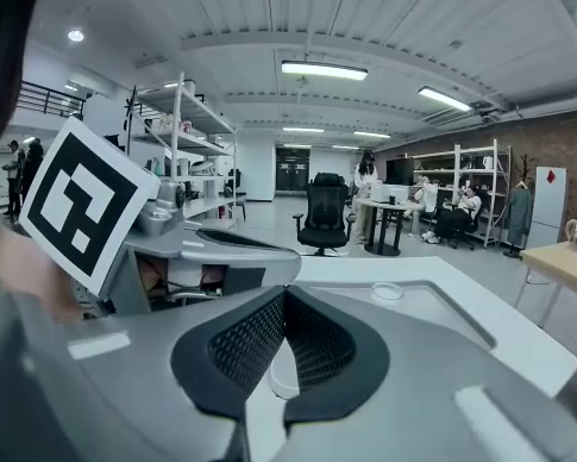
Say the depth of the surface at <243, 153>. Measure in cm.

Its depth is about 401.2 centimetres.

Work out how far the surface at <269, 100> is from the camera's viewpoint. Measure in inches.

Maybe 112.6 inches.

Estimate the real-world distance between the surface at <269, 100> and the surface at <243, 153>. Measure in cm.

I get 148.5 centimetres.

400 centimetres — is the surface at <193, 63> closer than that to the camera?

Yes.

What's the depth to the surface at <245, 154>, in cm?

Maybe 400.1 centimetres.

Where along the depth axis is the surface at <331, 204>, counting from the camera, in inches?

71.0 inches from the camera.

